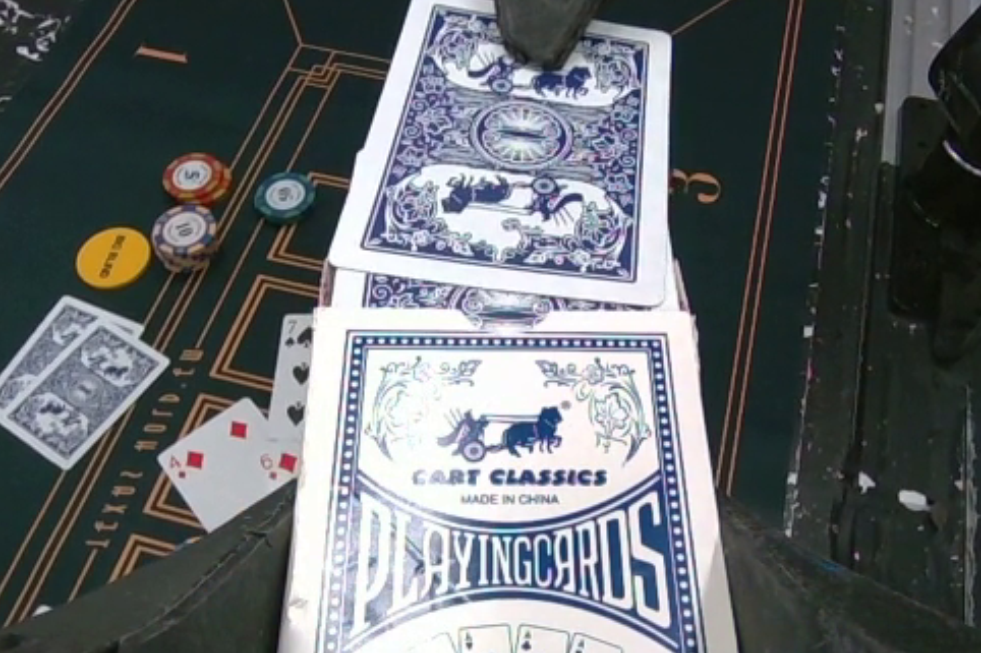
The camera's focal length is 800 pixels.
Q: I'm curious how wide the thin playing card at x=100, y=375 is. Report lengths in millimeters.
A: Roughly 85mm.
